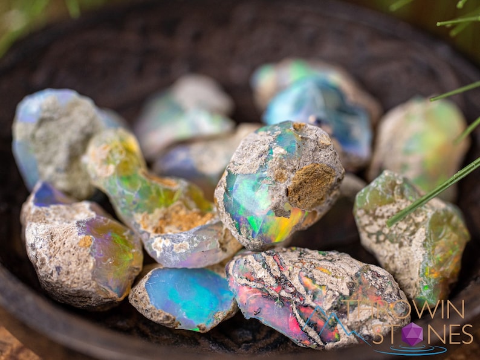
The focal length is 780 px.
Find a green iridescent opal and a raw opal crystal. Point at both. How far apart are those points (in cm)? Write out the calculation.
Green iridescent opal: pixel (158, 205), depth ≈ 12.6 cm
Raw opal crystal: pixel (317, 296), depth ≈ 11.3 cm
Offset across the image ≈ 2.8 cm
Depth offset = 12.6 - 11.3 = 1.3 cm
Straight-line distance = sqrt(offset across the image^2 + depth offset^2) = sqrt(2.8^2 + 1.3^2) = 3.1 cm
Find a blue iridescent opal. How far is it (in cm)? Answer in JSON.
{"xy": [54, 147], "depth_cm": 13.6}
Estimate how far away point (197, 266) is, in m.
0.120
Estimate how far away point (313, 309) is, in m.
0.113
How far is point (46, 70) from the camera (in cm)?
15.9
